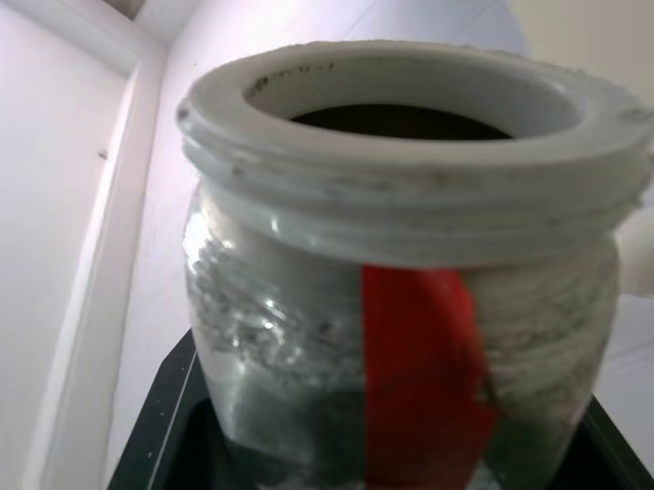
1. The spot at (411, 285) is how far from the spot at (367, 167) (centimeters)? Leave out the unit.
2.8
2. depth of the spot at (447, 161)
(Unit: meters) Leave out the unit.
0.086
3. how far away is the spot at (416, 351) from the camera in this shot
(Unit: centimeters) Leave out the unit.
5.8
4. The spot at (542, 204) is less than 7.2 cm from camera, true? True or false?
false
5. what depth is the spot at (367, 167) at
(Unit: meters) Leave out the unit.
0.083
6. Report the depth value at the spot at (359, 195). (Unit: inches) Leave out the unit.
3.3
